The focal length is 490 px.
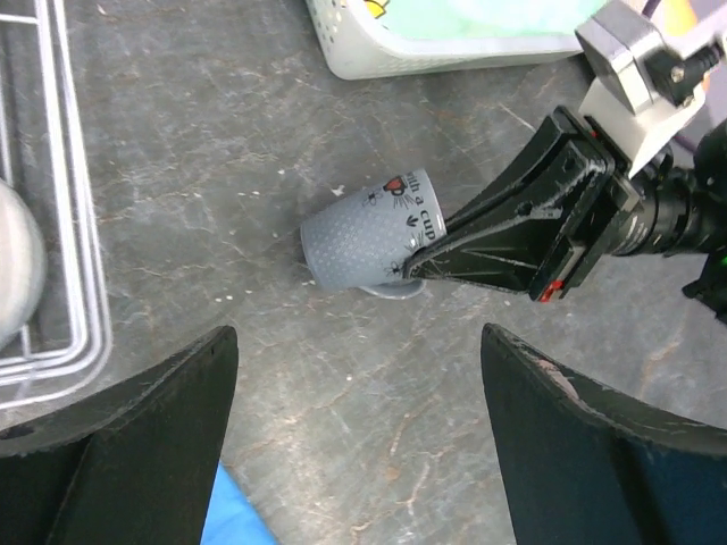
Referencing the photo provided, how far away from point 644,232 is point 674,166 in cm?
4.9

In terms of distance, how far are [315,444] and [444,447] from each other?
0.360 ft

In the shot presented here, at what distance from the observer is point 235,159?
0.347 meters

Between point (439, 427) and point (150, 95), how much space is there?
0.319 m

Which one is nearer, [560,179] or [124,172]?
[560,179]

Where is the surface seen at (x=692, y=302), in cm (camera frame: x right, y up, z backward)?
(38.8, -3.6, -57.4)

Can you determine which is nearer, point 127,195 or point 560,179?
point 560,179

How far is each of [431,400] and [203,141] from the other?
25.6cm

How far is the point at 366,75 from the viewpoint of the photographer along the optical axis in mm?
382

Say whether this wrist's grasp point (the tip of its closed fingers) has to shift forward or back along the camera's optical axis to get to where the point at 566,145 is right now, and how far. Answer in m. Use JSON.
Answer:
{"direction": "forward", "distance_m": 0.109}

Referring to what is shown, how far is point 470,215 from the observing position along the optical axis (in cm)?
29.6

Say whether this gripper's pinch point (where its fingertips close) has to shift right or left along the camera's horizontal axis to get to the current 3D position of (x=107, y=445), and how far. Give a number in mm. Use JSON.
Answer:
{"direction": "left", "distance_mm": 37}

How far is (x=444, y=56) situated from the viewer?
0.315 meters

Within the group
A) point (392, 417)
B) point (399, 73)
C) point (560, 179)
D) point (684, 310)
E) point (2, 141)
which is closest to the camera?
point (560, 179)

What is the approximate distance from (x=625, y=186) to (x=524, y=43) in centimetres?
16.3

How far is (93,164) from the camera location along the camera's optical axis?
0.304m

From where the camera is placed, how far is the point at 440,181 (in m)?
0.429

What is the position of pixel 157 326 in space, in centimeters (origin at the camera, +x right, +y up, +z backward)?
(-12.9, -3.4, -30.5)

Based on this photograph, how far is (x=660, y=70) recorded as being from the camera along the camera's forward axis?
21.4 centimetres

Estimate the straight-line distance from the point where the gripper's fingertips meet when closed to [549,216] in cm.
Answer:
17.1

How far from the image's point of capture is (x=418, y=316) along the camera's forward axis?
39.4 centimetres

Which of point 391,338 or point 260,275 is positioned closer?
point 260,275

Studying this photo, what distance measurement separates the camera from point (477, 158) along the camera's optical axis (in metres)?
0.454

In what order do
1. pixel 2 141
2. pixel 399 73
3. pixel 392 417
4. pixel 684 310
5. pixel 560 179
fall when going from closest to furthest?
pixel 560 179
pixel 2 141
pixel 392 417
pixel 399 73
pixel 684 310

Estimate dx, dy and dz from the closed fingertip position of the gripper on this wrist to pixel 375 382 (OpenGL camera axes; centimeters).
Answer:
(1.1, -6.3, -21.8)

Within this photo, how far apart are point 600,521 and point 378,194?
0.251 meters

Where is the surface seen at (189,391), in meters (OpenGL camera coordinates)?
(-0.038, -0.026, -0.107)
